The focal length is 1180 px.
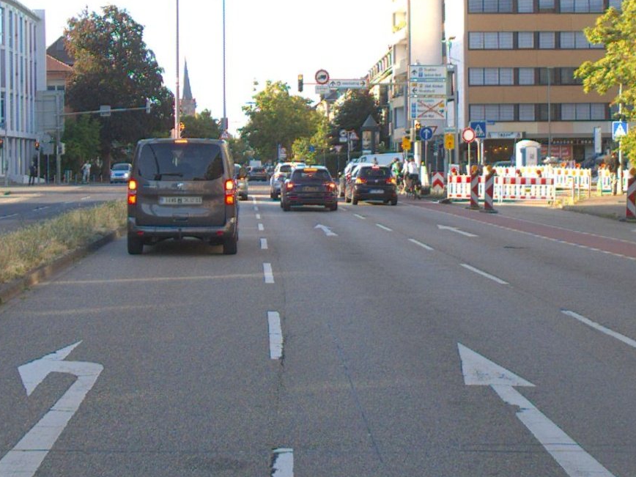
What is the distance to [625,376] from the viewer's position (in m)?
8.88

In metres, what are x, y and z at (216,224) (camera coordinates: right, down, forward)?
(-1.65, -0.22, 19.19)

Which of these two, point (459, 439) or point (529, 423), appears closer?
point (459, 439)

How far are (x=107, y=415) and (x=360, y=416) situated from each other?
158 cm

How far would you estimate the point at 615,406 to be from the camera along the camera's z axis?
785 cm

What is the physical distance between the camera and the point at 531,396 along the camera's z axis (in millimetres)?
8158

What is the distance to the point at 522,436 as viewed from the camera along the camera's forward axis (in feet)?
22.6

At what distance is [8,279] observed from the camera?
13896mm

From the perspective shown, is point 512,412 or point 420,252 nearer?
point 512,412

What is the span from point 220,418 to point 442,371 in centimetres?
229

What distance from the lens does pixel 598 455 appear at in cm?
662

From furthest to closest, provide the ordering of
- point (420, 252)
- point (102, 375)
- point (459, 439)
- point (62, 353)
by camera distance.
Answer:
point (420, 252), point (62, 353), point (102, 375), point (459, 439)

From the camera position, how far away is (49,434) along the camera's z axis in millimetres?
6876

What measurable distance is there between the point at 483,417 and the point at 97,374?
3.02 meters

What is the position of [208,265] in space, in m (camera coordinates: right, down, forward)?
(-1.69, 0.39, 18.20)

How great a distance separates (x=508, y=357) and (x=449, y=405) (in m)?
2.01

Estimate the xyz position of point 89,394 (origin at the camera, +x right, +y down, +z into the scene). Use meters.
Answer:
(-1.55, 1.01, 8.05)

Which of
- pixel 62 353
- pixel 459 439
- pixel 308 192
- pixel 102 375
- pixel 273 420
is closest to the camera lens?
pixel 459 439

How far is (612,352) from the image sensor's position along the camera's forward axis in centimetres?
992

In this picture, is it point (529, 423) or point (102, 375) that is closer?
point (529, 423)

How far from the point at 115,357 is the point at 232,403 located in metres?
2.23

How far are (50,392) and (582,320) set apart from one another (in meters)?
5.80

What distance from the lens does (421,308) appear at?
1292cm
